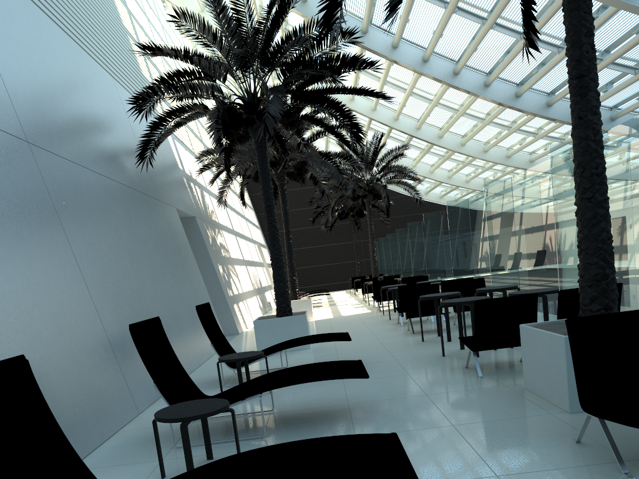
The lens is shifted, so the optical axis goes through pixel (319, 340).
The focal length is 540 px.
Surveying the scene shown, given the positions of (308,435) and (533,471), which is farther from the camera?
(308,435)

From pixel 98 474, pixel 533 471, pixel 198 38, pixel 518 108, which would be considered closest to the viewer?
pixel 533 471

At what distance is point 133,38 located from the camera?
1442cm

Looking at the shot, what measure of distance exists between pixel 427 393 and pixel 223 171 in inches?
501

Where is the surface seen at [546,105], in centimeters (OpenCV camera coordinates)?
(660, -682, 1579)

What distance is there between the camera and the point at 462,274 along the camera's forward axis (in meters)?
12.8

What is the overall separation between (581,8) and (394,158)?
18017 mm

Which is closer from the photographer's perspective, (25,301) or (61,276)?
(25,301)

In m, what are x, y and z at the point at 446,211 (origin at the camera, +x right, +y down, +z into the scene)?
(3.44, -3.51, 14.73)

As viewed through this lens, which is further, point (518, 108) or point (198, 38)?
point (518, 108)

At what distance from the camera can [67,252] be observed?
602 centimetres

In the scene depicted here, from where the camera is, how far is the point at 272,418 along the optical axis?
5482 millimetres

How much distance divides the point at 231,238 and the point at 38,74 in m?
12.6

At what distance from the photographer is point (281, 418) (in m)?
5.44

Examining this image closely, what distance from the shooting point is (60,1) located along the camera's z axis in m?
9.04

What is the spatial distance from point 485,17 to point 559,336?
1126cm

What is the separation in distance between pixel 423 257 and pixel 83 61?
11988mm

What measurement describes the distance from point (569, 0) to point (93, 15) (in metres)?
9.94

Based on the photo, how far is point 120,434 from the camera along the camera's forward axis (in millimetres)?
5611

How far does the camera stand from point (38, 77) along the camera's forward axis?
6.97m

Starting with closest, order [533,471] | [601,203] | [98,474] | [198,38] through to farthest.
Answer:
1. [533,471]
2. [98,474]
3. [601,203]
4. [198,38]

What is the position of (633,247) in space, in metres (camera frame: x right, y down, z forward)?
(3.62, -1.07, 6.27)

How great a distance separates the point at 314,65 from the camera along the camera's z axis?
31.8 ft
